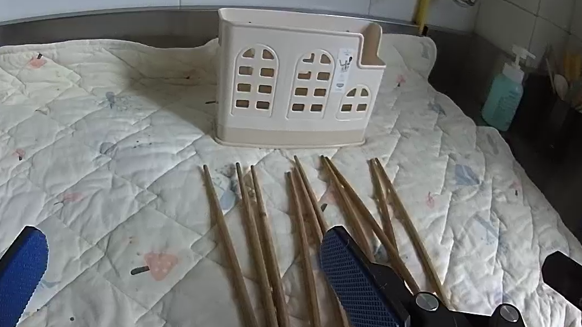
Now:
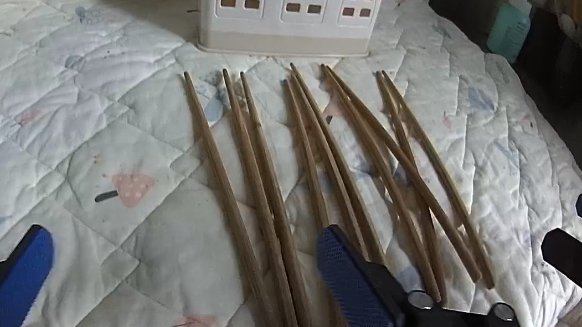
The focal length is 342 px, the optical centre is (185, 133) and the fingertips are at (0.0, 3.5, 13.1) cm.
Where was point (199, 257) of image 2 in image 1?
[212, 319]
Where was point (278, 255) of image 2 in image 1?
[274, 319]
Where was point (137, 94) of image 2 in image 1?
[163, 184]
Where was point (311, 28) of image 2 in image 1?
[313, 123]
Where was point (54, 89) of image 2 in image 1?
[91, 173]
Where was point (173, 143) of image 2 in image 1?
[193, 228]
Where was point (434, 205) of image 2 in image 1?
[408, 278]
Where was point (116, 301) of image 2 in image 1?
out of view
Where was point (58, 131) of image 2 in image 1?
[97, 213]
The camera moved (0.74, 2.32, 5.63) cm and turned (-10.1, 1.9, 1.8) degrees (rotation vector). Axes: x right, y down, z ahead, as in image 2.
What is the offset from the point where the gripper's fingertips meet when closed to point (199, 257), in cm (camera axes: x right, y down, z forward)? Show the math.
Match in image 1: (212, 319)
Lens distortion: too large to triangulate
Depth ~ 17.9 cm
Right of the camera ~ 0.8 cm
Down from the camera ~ 6.8 cm
Offset = (right, down, depth) - fingertips = (0.8, 6.8, 17.9) - (0.0, 3.5, 13.1) = (0.8, 3.3, 4.8) cm
Is that point where the fingertips would close? no
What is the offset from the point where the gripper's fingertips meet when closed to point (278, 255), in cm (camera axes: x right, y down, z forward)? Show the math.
Match in image 1: (274, 319)
Lens distortion: too large to triangulate
Depth ~ 17.7 cm
Right of the camera ~ 5.2 cm
Down from the camera ~ 6.8 cm
Offset = (right, down, depth) - fingertips = (5.2, 6.8, 17.7) - (0.0, 3.5, 13.1) = (5.2, 3.3, 4.6) cm
Is that point where the fingertips would close? no
